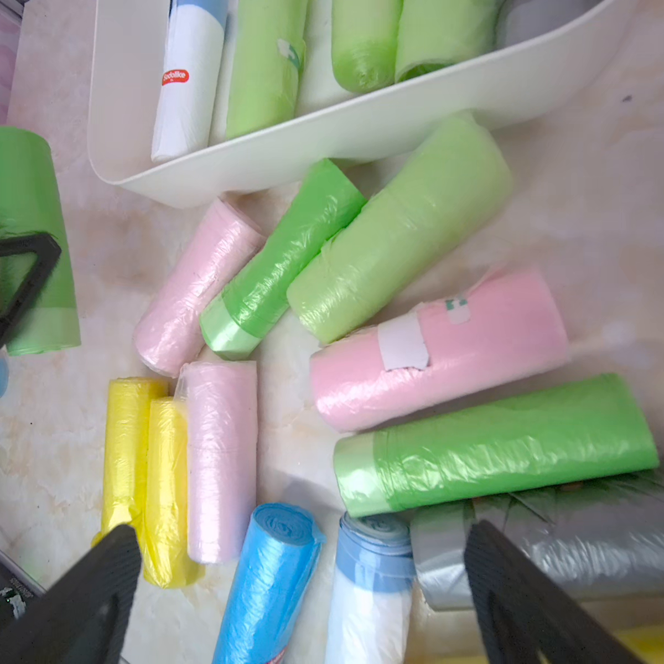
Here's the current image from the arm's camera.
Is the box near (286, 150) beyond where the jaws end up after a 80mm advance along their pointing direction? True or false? true
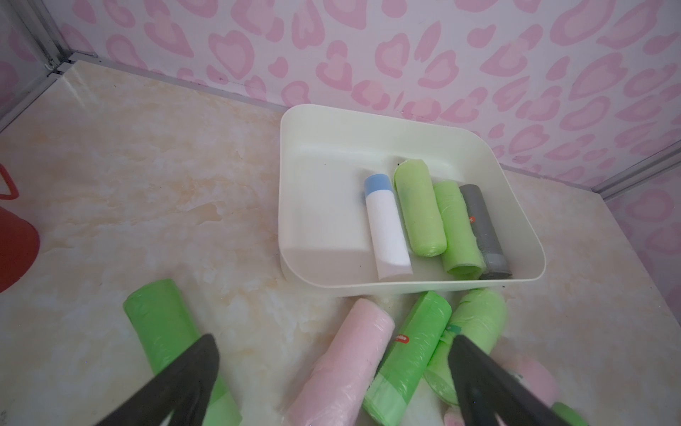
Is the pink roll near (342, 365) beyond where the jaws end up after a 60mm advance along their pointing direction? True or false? true
